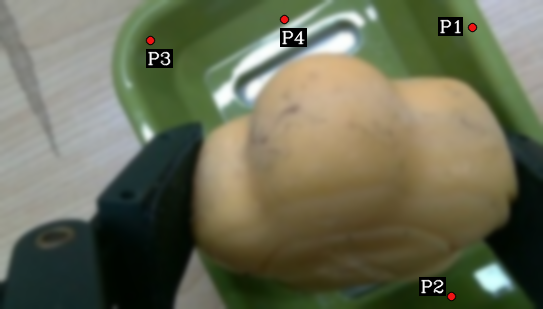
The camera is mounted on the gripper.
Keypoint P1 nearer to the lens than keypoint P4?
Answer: yes
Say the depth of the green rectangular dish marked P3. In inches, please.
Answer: 5
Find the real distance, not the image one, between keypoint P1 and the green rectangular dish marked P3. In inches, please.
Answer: 3
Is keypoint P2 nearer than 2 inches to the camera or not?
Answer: no
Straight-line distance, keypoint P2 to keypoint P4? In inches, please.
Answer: 4
